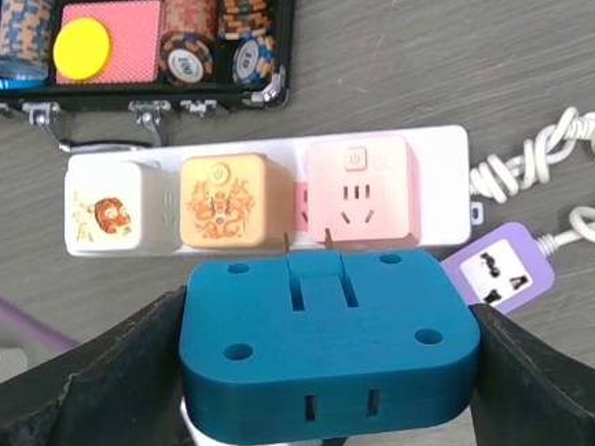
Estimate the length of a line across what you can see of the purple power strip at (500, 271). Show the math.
Physical size ≈ 4.9 cm
Opposite edges: (480, 239), (521, 305)
Size in the image = √((521 - 480)² + (305 - 239)²) = 78 px
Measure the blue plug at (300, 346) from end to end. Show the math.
Physical size ≈ 6.3 cm
Opposite edges: (180, 358), (478, 329)
Size in the image = √((478 - 180)² + (358 - 329)²) = 299 px
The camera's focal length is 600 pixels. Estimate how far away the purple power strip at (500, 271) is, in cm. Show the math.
Depth = focal length · physical size / size in the image = 600 · 4.9 / 78 = 37.7 cm
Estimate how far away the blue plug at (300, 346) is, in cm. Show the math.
Depth = focal length · physical size / size in the image = 600 · 6.3 / 299 = 12.6 cm
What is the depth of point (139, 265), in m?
0.469
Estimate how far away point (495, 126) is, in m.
0.412
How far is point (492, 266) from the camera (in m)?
0.375
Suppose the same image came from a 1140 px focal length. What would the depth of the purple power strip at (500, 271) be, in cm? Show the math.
Depth = focal length · physical size / size in the image = 1140 · 4.9 / 78 = 71.6 cm
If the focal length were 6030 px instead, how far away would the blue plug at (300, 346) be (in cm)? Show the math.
Depth = focal length · physical size / size in the image = 6030 · 6.3 / 299 = 127.1 cm
